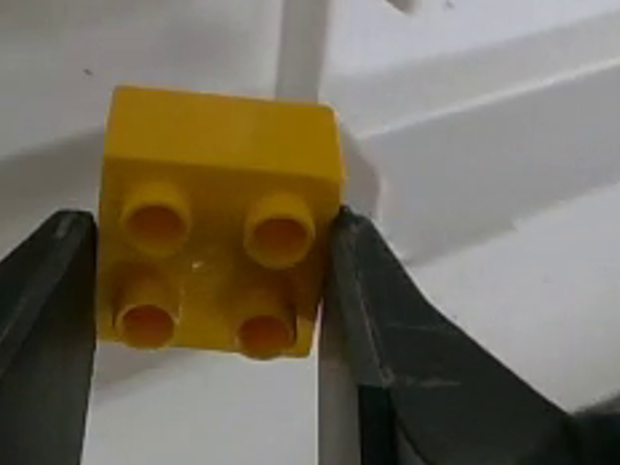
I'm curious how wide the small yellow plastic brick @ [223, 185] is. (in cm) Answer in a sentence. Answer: The estimated width of the small yellow plastic brick @ [223, 185] is 3.0 cm.
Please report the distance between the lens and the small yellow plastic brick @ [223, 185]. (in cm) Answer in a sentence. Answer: In camera coordinates, the small yellow plastic brick @ [223, 185] has a depth of 13.6 cm.
